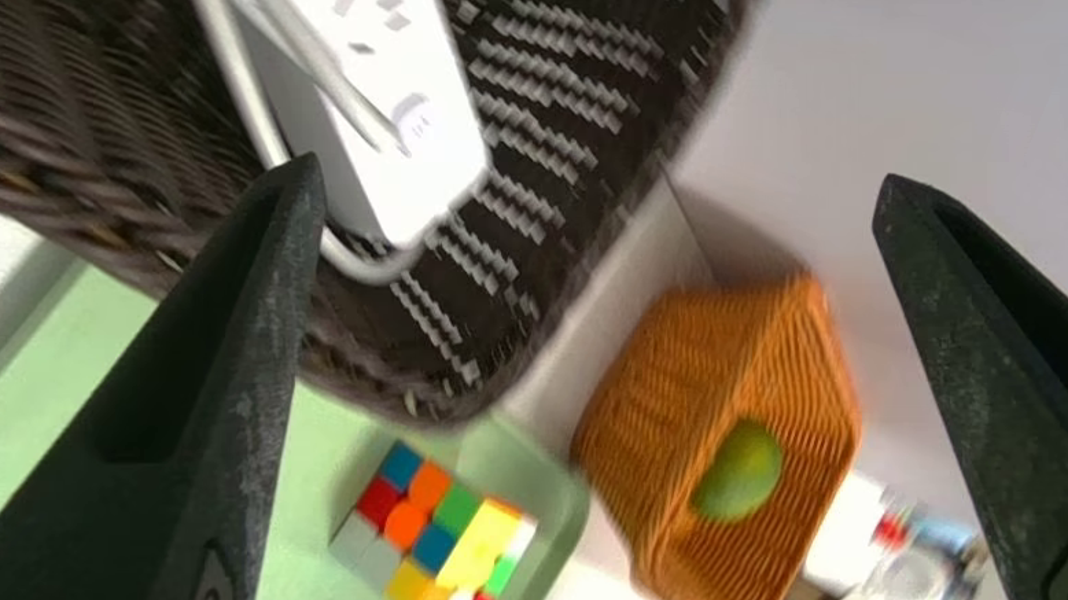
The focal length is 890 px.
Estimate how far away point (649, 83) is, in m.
0.300
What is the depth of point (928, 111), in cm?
32.9
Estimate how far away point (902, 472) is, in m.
0.766
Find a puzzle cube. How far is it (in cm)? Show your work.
Position in the image: (431, 541)
Opposite edges: (357, 503), (502, 589)
Span in the image = √((502 − 357)² + (589 − 503)²) = 169 px
True span ≈ 7.6 cm
Distance = focal length × true span / span in the image = 890 × 7.6 / 169 = 40.0 cm
